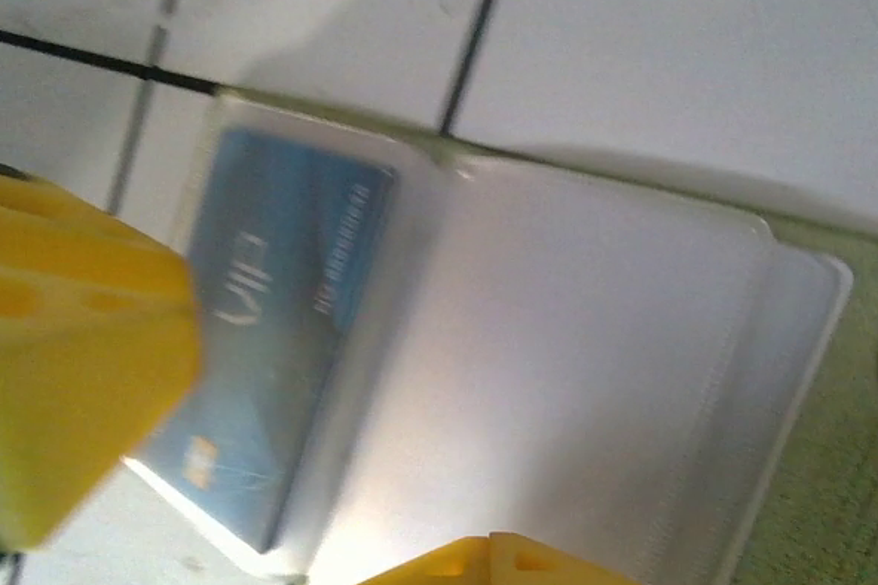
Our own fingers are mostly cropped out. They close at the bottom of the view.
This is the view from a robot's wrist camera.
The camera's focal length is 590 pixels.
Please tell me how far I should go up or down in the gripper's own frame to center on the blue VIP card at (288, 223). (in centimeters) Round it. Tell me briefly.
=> Nudge it 4 cm up.
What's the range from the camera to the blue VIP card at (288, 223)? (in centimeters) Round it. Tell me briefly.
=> It's roughly 13 cm from the lens.
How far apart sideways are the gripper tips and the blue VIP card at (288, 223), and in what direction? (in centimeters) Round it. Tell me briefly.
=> Best guess: 4 cm left.
